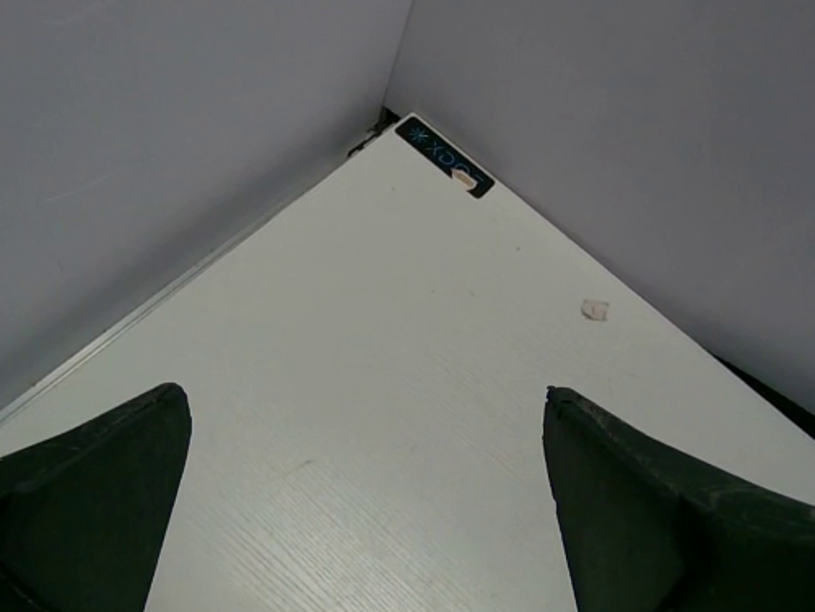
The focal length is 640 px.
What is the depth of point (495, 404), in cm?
52.9
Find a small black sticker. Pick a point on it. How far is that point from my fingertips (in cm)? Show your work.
Where the fingertips would meet: at (363, 400), depth ≈ 14.9 cm
Small black sticker: at (410, 131), depth ≈ 64.5 cm
Ahead = object depth − fingertip depth = 64.5 − 14.9 = 49.6 cm
Right of the fingertips ≈ 3.0 cm
Down from the fingertips ≈ -21.6 cm
Straight-line distance = √(ahead² + right² + down²) = √(49.6² + 3.0² + (-21.6)²) = 54.2 cm
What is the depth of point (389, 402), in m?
0.507
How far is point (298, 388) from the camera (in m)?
0.493
